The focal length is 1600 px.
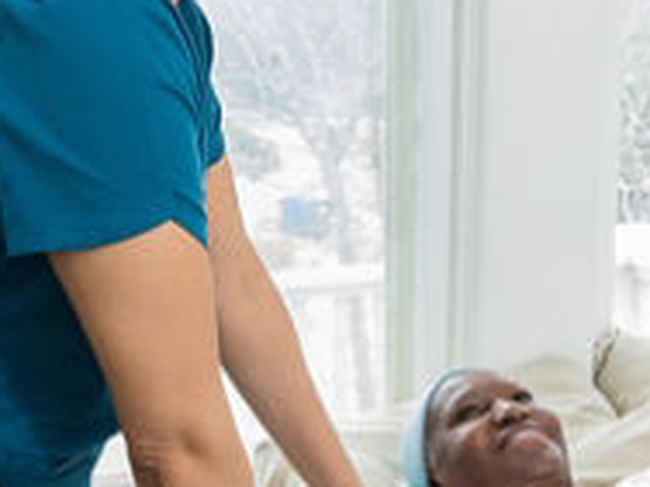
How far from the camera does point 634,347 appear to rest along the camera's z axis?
2.30 m

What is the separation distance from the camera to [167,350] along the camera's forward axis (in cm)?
101

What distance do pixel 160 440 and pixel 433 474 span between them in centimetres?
95

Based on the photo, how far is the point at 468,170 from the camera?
90.5 inches

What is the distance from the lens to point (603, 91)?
7.64 feet

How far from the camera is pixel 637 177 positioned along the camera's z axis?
254 cm

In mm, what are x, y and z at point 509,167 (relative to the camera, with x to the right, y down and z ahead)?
(256, -106, 2295)

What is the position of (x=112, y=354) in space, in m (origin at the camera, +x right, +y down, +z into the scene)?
(-0.14, 0.07, 1.01)

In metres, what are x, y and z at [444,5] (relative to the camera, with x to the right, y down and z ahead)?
(0.16, -0.33, 2.26)

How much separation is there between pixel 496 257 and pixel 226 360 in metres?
0.93

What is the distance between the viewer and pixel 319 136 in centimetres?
227

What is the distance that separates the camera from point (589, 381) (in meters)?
2.32

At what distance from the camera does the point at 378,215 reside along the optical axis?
7.66 ft

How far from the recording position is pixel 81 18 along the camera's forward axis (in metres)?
1.02
